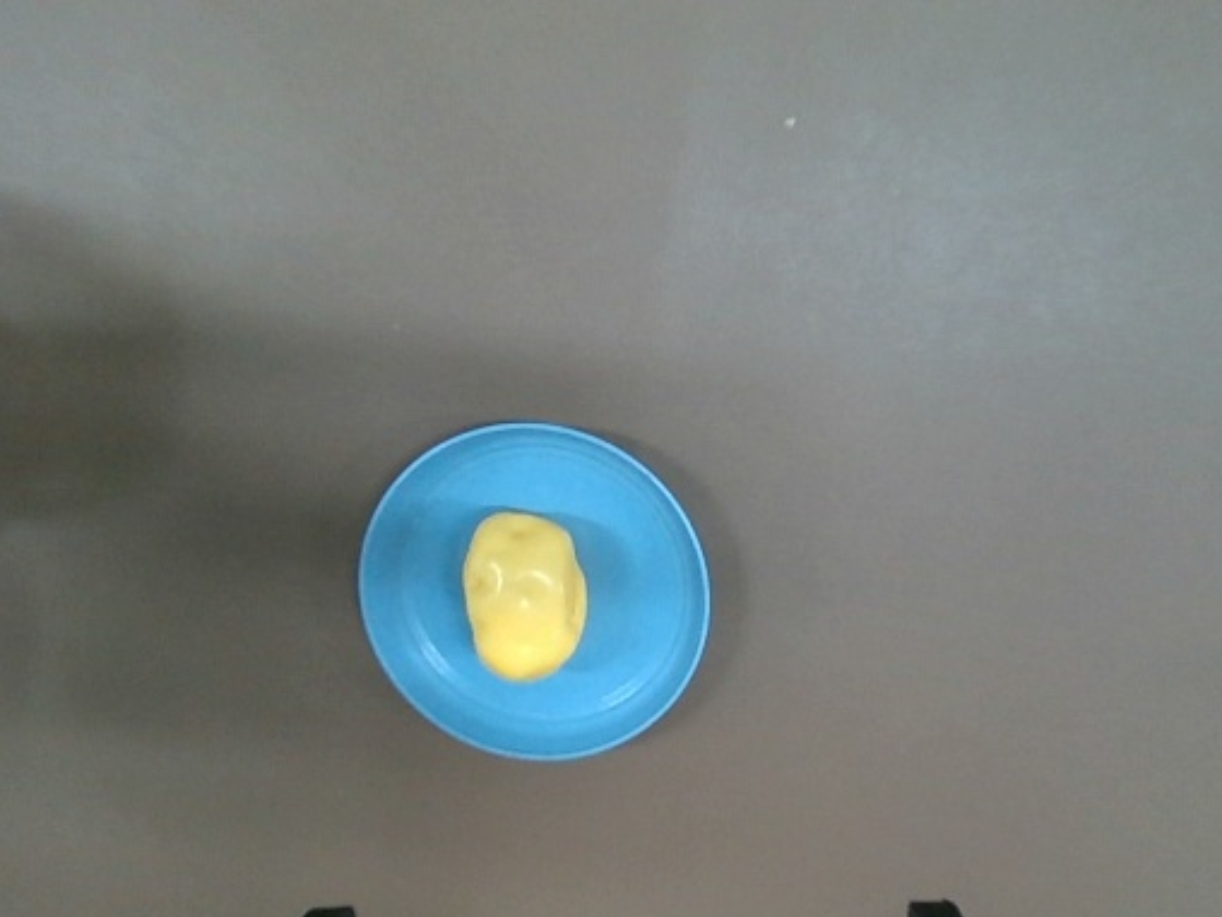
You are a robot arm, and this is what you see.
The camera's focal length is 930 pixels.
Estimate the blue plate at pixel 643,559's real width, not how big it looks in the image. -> 197 millimetres
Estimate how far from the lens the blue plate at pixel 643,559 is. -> 530 millimetres
